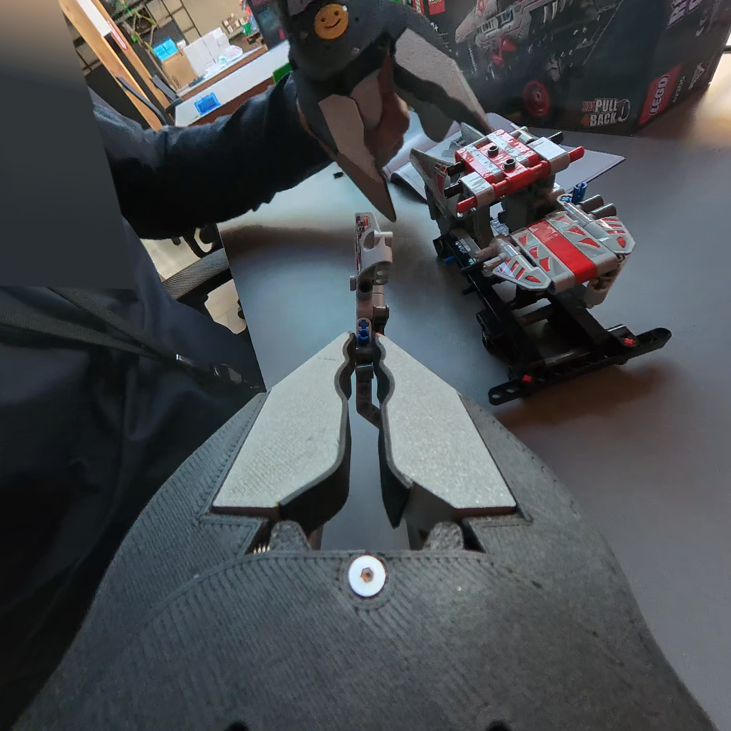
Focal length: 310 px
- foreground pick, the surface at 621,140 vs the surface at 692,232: The surface at 692,232.
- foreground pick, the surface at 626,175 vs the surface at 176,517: The surface at 176,517.
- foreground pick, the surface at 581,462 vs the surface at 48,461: The surface at 581,462.
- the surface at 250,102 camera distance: 329 millimeters.
